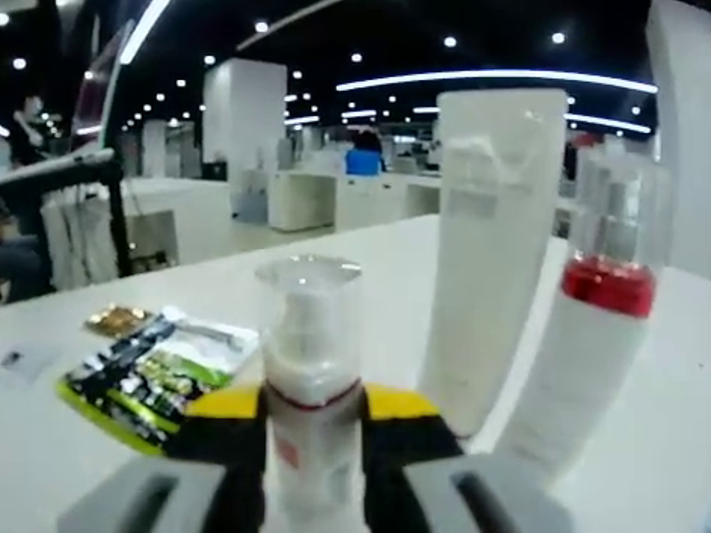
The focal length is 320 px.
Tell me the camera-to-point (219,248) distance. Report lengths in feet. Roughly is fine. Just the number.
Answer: 6
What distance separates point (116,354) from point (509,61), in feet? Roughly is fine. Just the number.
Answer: 16
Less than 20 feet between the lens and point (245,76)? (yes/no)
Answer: yes
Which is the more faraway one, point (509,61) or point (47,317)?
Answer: point (509,61)
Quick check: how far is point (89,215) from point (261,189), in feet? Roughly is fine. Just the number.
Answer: 9
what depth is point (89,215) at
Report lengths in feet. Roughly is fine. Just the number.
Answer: 4
